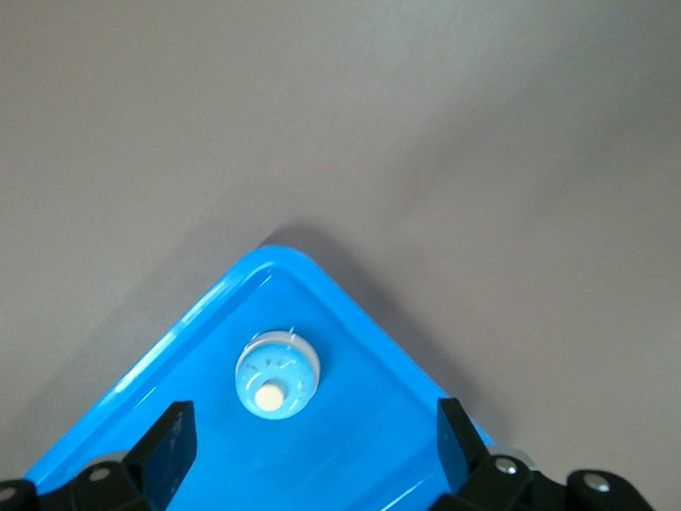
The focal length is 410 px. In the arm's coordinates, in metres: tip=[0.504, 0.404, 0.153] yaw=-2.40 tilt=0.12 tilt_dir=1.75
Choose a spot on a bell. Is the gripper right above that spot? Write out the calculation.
Bell: at (276, 376)
Where the gripper would land: (337, 304)
Gap right in the image ≈ -0.043 m
Gap up in the image ≈ -0.050 m
Image right, in the arm's axes = (cos(yaw), sin(yaw)) = (cos(-2.40), sin(-2.40)) = (-0.737, -0.675)
Image up, in the arm's axes = (-sin(yaw), cos(yaw)) = (0.675, -0.737)
Move = gap right × image right + gap up × image up = -0.043 × (-0.737, -0.675) + (-0.050) × (0.675, -0.737) = (-0.002, 0.066) m
Goal = tip + move = (0.504, 0.404) + (-0.002, 0.066) = (0.502, 0.470) m
Distance to move = √((-0.002)² + 0.066²) = 0.066 m
Lined up (within 0.02 m)? 0.066 ≥ 0.02, so no
